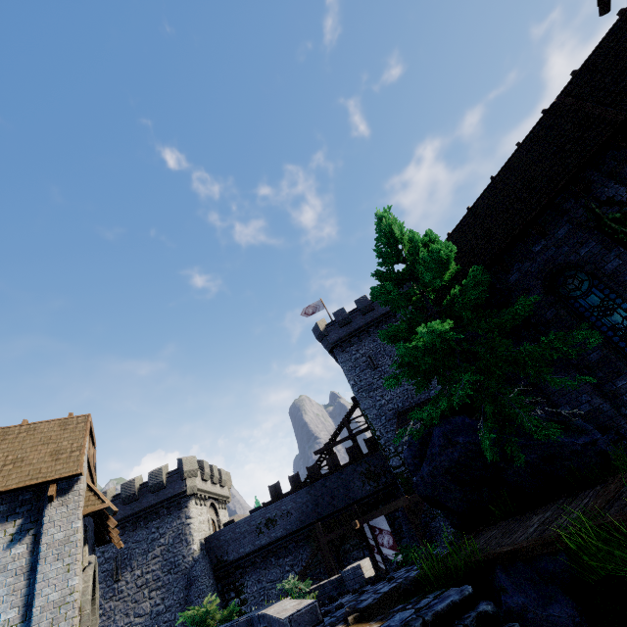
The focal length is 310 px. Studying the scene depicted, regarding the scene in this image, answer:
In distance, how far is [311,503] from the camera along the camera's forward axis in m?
27.0

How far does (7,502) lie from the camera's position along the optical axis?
9.91 m

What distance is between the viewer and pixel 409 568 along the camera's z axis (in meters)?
6.93

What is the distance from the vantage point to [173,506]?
92.2 feet

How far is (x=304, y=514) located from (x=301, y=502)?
3.18ft

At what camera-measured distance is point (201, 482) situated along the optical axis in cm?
3056

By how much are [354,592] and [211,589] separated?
25.0 meters

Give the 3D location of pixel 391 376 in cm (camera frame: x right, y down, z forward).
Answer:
(213, 173, 856)

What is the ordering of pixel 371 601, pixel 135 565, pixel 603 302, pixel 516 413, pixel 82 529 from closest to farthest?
pixel 371 601 → pixel 516 413 → pixel 603 302 → pixel 82 529 → pixel 135 565

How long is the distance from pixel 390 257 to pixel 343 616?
342 inches

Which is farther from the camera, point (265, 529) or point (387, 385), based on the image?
point (265, 529)

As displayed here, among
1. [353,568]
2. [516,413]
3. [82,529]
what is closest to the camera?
[516,413]

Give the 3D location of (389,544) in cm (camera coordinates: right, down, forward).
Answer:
(498, 1512, 2055)

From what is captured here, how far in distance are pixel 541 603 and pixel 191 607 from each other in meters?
7.76

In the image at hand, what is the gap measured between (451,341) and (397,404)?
66.6ft

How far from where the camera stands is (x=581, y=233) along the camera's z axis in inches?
334

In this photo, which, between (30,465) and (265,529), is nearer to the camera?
(30,465)

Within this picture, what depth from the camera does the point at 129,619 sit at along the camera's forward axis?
78.9 feet

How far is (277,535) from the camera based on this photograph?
2644 centimetres

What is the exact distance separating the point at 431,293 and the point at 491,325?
219 centimetres

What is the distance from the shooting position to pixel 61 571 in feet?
30.2

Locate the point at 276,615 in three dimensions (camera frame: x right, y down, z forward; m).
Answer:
(-0.47, 3.83, 3.97)

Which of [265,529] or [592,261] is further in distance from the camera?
[265,529]
